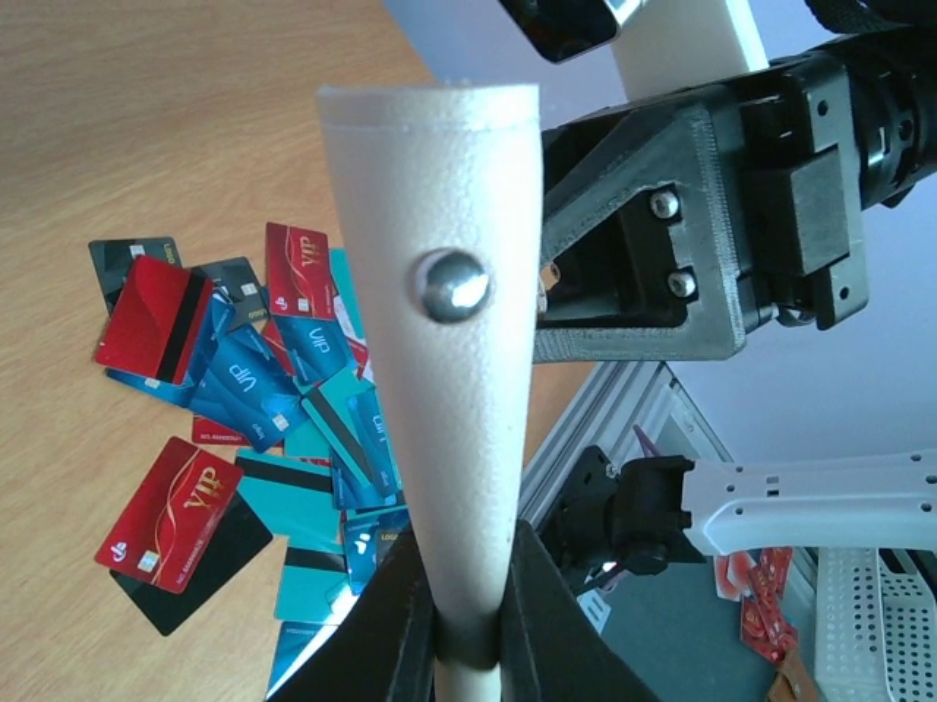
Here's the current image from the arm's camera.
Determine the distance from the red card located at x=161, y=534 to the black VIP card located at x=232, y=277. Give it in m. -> 0.190
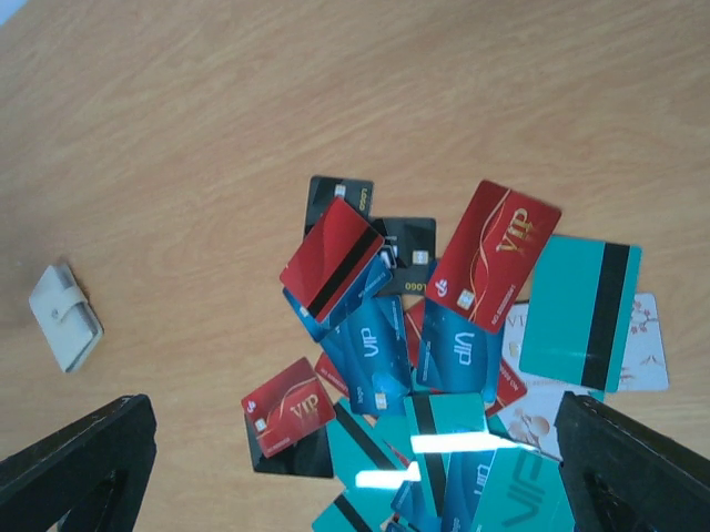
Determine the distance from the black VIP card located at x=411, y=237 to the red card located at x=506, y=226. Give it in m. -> 0.064
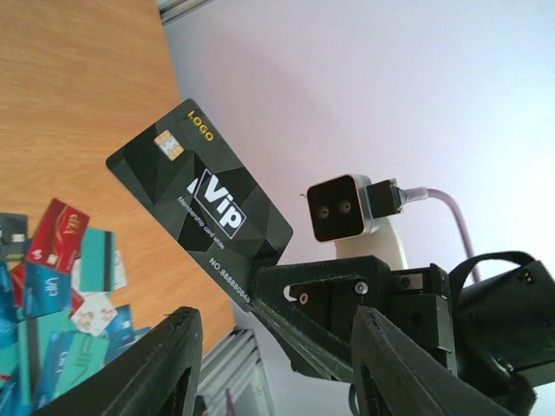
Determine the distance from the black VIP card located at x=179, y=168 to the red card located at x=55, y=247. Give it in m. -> 0.361
